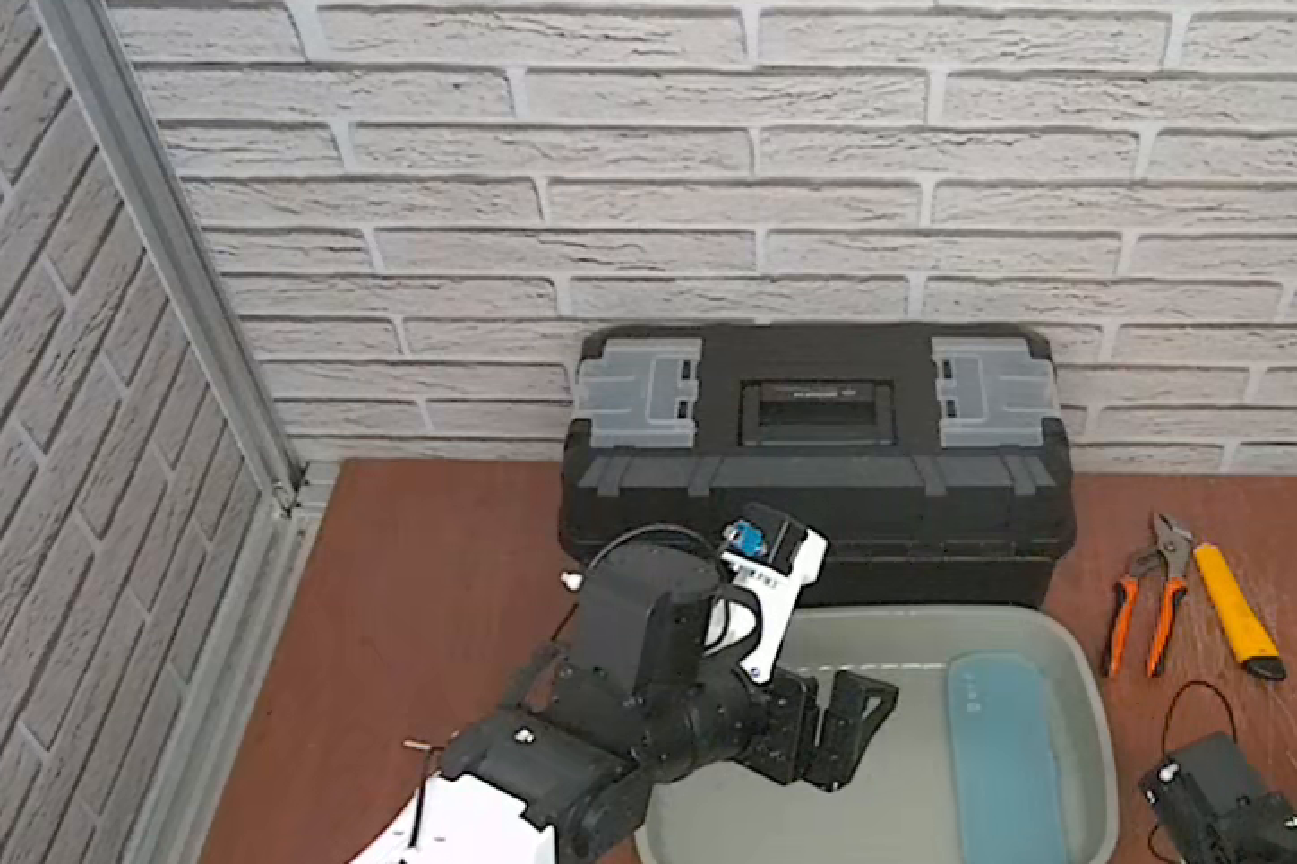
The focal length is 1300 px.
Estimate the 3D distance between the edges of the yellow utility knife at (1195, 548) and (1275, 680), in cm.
14.0
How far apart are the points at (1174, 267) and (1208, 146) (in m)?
0.111
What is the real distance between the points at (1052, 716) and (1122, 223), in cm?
40.8
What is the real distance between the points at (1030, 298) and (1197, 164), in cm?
17.4
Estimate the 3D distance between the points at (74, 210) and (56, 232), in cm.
3.1
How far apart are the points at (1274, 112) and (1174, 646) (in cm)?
43.0
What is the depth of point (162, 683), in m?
1.068
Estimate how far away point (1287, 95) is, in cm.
97.5
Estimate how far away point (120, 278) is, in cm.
100.4
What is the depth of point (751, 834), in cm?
98.5
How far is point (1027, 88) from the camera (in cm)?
97.2
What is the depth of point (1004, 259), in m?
1.091
